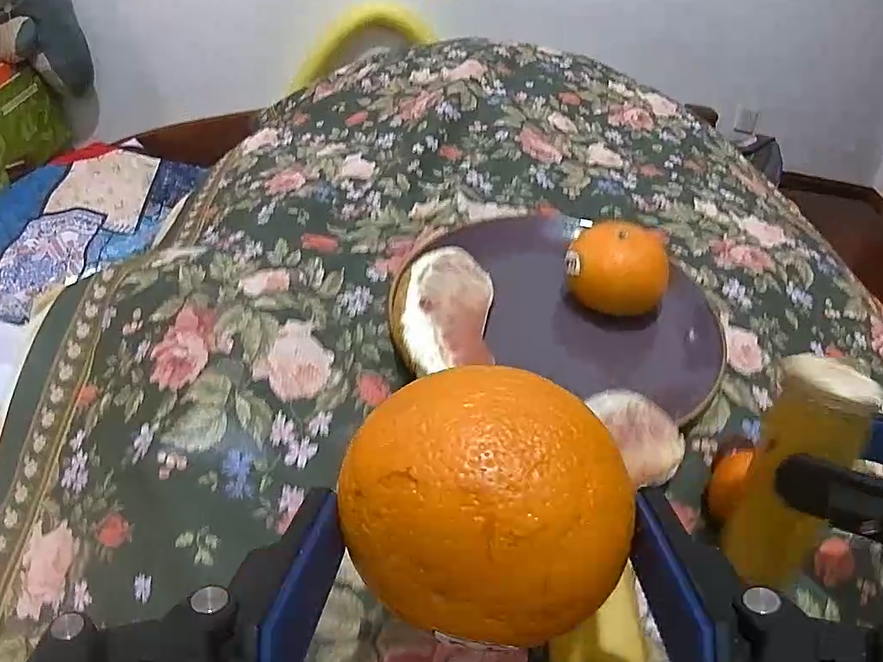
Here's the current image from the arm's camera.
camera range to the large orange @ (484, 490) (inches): 3.6
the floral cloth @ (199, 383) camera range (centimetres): 23.6
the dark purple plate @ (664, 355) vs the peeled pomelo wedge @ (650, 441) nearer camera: peeled pomelo wedge
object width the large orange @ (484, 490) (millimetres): 61
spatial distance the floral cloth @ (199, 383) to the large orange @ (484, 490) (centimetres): 20.5
